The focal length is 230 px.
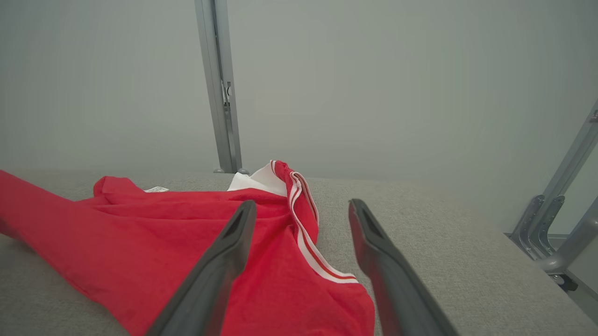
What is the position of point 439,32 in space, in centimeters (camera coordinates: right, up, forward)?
(32.5, 35.9, 52.1)

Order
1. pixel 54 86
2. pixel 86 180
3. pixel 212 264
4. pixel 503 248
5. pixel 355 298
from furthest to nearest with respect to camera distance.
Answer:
1. pixel 54 86
2. pixel 86 180
3. pixel 503 248
4. pixel 355 298
5. pixel 212 264

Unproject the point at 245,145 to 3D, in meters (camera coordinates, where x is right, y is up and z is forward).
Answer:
(-0.164, 0.128, 0.708)

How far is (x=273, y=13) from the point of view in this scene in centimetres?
53.8

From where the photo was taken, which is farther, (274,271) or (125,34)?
(125,34)

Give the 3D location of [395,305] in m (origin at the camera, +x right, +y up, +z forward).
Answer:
(0.026, -0.033, 0.063)

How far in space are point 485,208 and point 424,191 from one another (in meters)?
0.474

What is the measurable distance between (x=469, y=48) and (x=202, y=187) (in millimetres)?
665

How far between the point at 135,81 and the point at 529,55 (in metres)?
0.998

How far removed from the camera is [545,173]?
2.113 ft

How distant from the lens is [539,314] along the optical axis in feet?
0.686

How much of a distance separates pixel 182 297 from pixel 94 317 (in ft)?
0.663

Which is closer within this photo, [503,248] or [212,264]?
[212,264]

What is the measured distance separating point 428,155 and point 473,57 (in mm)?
258

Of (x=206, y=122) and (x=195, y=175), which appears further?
(x=206, y=122)

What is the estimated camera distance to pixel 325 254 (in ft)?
0.849

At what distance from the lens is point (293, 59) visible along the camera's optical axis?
0.582 m

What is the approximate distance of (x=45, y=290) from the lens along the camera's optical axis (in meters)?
0.200

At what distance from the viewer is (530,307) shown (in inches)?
8.50

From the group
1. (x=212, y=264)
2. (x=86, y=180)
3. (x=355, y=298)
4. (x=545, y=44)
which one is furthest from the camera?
(x=545, y=44)

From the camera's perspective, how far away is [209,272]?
0.226 ft

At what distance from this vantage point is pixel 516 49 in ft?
1.680

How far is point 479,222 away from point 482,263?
105 mm
